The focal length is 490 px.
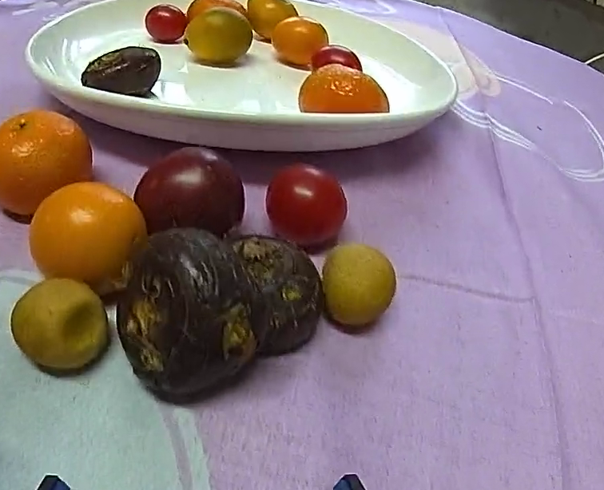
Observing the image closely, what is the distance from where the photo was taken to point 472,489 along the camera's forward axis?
127mm

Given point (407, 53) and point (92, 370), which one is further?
point (407, 53)

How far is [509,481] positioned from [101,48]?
1.107ft

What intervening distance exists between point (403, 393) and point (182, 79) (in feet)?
0.726

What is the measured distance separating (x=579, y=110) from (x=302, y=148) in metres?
0.312

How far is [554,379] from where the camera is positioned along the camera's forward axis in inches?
6.44

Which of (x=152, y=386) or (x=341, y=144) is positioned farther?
(x=341, y=144)

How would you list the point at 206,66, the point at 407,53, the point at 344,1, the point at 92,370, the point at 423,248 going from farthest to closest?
the point at 344,1, the point at 407,53, the point at 206,66, the point at 423,248, the point at 92,370

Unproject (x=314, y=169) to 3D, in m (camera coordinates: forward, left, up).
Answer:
(0.187, -0.005, 0.029)

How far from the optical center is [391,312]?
173 millimetres

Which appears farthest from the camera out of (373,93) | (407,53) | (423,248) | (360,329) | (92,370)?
(407,53)

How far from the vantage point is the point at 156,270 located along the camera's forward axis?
4.84 inches

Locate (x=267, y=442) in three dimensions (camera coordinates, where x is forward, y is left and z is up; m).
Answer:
(0.126, 0.009, -0.054)

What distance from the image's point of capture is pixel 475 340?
0.560 ft

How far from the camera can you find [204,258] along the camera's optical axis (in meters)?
0.124

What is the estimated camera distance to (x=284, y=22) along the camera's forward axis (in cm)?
31.0

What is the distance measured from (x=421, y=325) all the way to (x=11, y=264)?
5.92 inches

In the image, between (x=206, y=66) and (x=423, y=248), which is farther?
(x=206, y=66)

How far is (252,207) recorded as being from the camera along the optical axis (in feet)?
0.665

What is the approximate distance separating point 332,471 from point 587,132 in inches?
14.01

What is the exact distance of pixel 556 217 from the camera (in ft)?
0.799

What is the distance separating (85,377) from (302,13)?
1.115ft

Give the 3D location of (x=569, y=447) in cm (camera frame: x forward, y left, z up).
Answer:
(14.3, -9.6, -6.2)
